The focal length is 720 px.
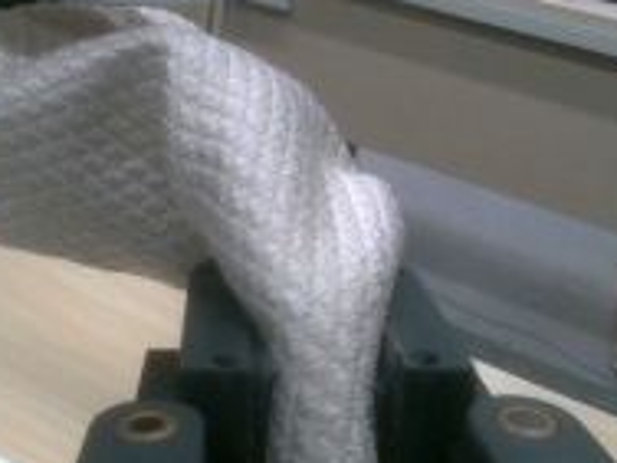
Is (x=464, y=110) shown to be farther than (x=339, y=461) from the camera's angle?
Yes

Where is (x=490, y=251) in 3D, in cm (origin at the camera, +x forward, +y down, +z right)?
(214.4, 6.0, 52.2)

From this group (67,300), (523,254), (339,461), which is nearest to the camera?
(339,461)

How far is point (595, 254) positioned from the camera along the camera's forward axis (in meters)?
2.25

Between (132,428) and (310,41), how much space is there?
170.9 cm

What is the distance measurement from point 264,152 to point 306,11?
167.3 centimetres

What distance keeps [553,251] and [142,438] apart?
2.27 m

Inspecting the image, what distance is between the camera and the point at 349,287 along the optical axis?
8.5 centimetres

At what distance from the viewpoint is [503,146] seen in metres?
1.64

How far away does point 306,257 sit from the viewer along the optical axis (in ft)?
0.28

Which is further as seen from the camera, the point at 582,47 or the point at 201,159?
the point at 582,47

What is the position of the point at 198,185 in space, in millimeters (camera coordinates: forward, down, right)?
(89, -6, -14)

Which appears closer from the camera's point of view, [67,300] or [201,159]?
[201,159]

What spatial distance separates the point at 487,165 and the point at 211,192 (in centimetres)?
164.4

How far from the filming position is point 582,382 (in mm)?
1673

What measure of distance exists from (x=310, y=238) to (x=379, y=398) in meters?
0.02

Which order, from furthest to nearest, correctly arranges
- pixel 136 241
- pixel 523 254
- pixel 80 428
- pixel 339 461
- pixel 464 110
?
pixel 523 254, pixel 464 110, pixel 80 428, pixel 136 241, pixel 339 461

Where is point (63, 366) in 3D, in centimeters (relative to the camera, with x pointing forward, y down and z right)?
(45.9, 9.0, -16.3)

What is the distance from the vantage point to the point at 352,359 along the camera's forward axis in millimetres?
82

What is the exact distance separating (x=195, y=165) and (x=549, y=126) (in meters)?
1.59

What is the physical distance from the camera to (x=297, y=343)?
81 millimetres

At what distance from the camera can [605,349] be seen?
1.81 meters

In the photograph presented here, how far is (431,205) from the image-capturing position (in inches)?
92.19
